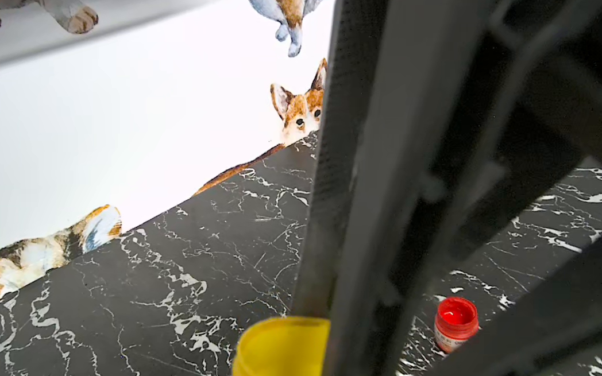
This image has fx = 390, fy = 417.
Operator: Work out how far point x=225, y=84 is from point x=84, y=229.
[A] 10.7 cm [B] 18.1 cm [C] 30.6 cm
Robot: C
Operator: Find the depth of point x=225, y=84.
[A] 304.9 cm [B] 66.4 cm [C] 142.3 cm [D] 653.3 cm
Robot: B
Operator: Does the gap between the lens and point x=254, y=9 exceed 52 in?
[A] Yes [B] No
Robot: B
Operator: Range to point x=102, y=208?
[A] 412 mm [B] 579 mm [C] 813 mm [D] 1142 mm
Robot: B
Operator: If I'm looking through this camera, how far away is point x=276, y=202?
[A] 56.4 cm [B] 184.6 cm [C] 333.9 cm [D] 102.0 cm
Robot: A
